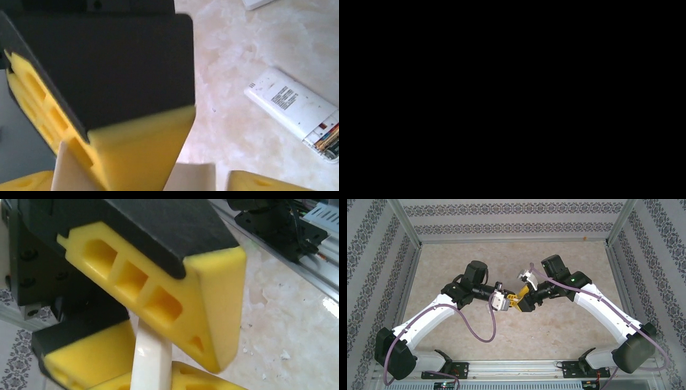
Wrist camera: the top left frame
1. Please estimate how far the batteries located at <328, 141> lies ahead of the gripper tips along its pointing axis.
14.5 cm
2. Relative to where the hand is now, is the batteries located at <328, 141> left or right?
right
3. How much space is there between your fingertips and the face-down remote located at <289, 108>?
26.7 cm
